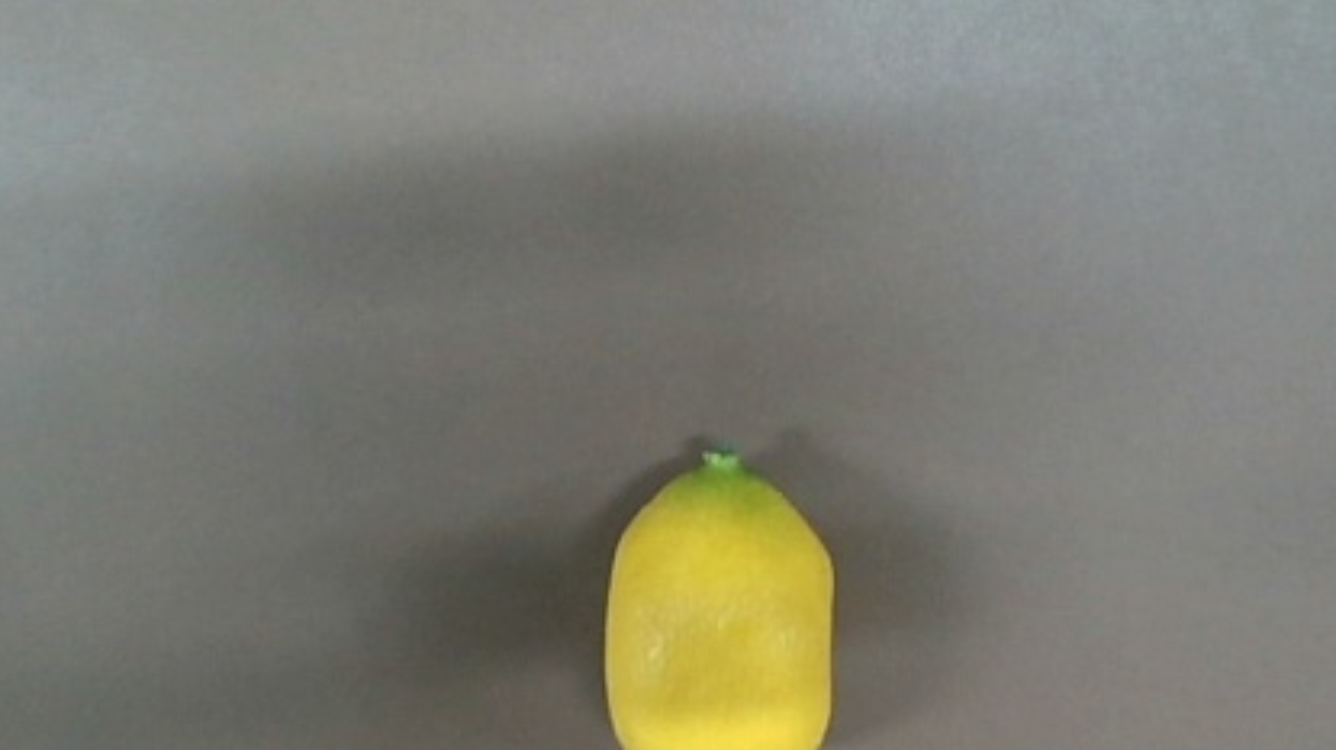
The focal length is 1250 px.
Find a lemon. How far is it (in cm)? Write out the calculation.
Position in the image: (725, 584)
Edges: (606, 624), (828, 630)
Span in pixels = √((828 - 606)² + (630 - 624)²) = 222 px
True span ≈ 5.5 cm
Distance from the camera = focal length · true span / span in pixels = 1250 · 5.5 / 222 = 31.0 cm
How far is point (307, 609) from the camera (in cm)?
36.6
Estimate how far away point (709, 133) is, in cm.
31.1
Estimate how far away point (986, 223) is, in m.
0.31
